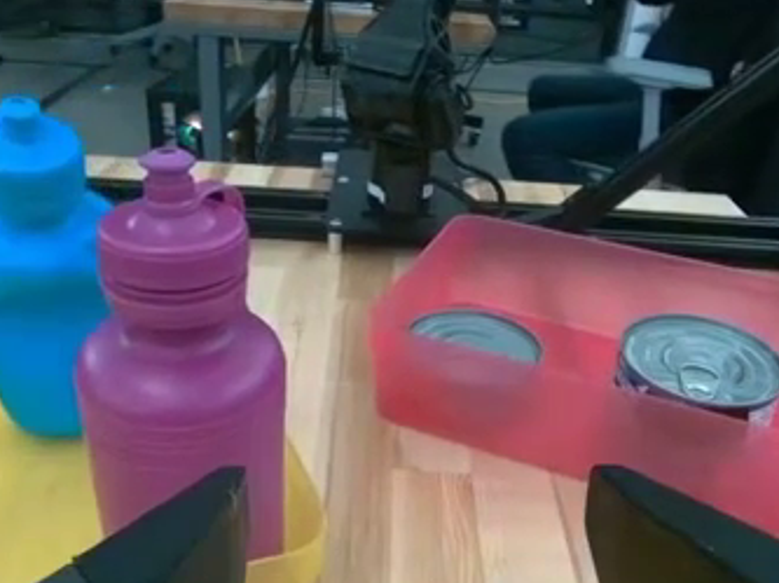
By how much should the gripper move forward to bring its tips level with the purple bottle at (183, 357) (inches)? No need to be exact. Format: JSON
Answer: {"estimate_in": 5}
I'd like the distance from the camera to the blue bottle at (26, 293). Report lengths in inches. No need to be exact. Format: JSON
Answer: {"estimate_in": 14}
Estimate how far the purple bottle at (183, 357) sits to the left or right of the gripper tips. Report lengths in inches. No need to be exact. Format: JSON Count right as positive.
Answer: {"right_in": -3}
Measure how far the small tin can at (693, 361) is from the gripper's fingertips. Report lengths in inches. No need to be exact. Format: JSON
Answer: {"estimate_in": 13}
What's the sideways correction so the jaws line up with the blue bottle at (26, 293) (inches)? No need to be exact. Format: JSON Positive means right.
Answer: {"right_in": -7}
